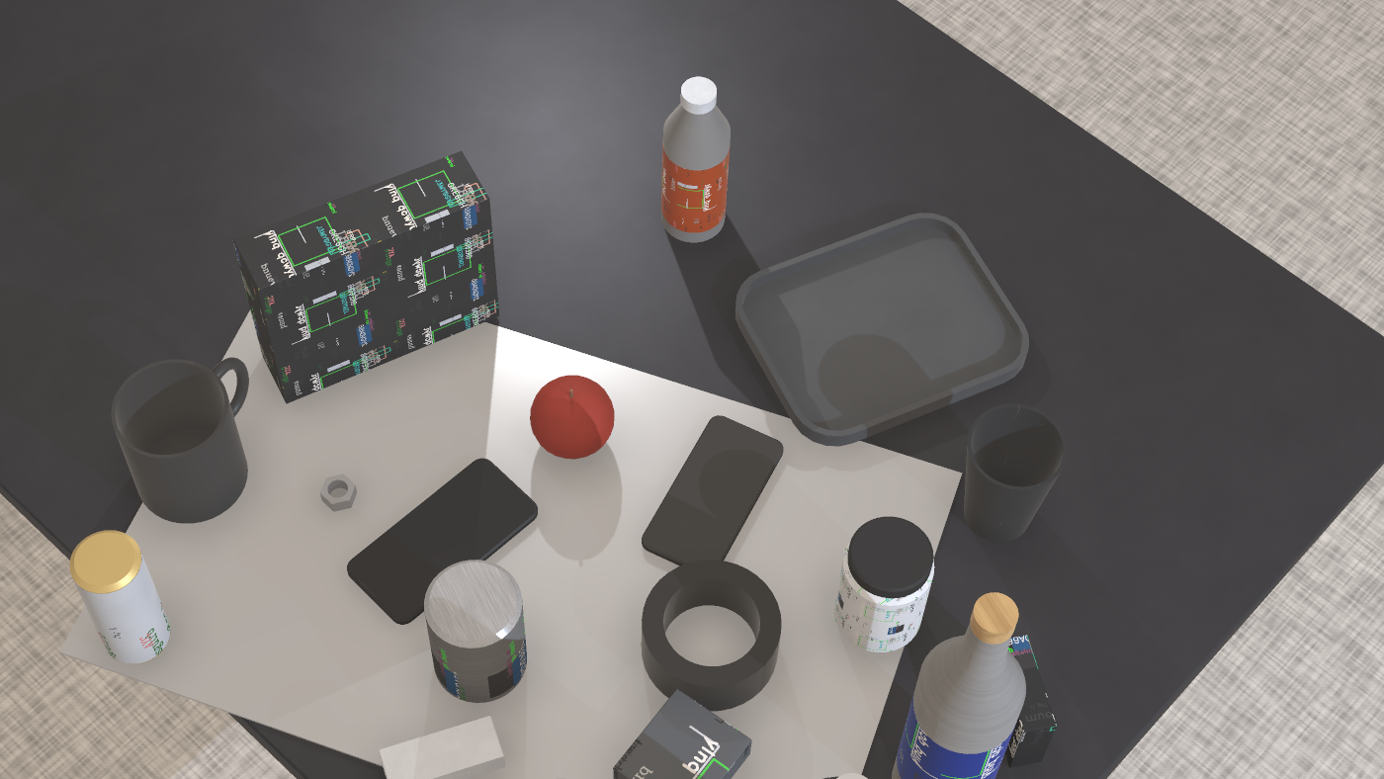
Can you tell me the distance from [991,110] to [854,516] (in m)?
0.460

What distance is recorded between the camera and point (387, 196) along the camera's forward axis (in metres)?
1.786

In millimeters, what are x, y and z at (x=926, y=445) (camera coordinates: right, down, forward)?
(200, 48, 1882)

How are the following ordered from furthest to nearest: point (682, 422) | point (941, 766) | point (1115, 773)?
point (1115, 773)
point (682, 422)
point (941, 766)

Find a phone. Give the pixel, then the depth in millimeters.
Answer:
[713, 493], 1839 millimeters

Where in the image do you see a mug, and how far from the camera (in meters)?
[177, 424], 1.853 meters

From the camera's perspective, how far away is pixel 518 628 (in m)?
1.677

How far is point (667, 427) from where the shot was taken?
1.881 meters

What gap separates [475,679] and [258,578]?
0.220m

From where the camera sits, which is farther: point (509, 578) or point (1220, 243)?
point (1220, 243)

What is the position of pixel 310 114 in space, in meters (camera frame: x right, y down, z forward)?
(-0.353, -0.255, 2.051)

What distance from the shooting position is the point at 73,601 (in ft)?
8.546

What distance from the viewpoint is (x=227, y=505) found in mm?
1824

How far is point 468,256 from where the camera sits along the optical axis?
1.839 meters

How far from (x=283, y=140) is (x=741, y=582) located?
2.068 ft

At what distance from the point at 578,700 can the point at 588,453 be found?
8.32 inches

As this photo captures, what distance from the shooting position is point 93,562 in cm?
165.1

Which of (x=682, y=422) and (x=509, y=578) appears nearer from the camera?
(x=509, y=578)

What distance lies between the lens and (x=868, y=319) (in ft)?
6.369
